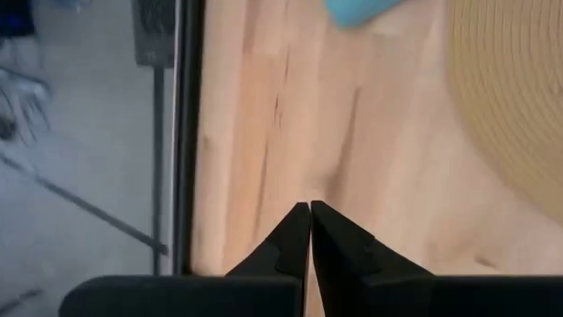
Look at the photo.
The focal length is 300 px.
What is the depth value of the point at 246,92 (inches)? 13
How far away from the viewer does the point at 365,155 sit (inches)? 11
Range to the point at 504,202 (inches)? 9
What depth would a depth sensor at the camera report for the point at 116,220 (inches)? 74
